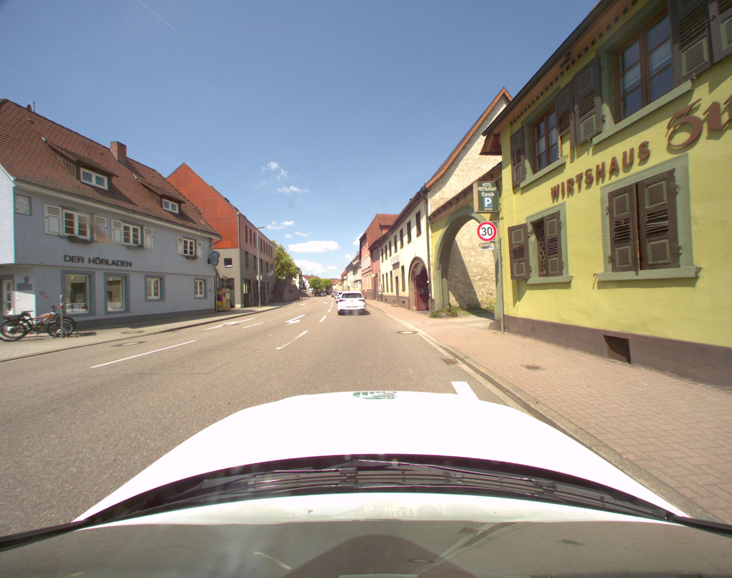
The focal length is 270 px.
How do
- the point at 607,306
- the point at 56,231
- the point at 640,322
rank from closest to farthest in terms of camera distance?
1. the point at 640,322
2. the point at 607,306
3. the point at 56,231

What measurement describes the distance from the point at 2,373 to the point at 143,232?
37.1 ft

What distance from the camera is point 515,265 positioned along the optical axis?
738cm

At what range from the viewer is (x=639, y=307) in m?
4.42

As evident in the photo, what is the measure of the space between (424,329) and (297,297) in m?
53.1

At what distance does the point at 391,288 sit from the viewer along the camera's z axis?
2419 centimetres

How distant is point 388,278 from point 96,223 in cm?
1917

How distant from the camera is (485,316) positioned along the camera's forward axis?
12.2 m

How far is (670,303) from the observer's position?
13.1 ft

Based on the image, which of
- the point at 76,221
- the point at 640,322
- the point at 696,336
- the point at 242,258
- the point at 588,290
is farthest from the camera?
the point at 242,258

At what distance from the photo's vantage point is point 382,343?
7.56 m

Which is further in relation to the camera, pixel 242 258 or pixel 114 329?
pixel 242 258

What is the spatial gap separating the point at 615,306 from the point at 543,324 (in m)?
1.79

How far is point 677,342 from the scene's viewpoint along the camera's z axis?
12.8ft

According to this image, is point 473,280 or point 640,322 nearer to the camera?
point 640,322

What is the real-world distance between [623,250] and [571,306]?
5.05 feet

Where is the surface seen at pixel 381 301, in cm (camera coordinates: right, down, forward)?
(117, 148, 2942)

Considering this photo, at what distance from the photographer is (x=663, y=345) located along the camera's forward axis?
4088mm

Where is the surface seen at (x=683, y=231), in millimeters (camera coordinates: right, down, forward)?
(4368, -769, 3825)

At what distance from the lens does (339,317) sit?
15.2 m

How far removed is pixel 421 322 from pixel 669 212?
8.42 metres

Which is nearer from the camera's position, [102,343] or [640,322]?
[640,322]

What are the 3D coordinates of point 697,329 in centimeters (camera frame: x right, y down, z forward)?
(441, 56, 370)
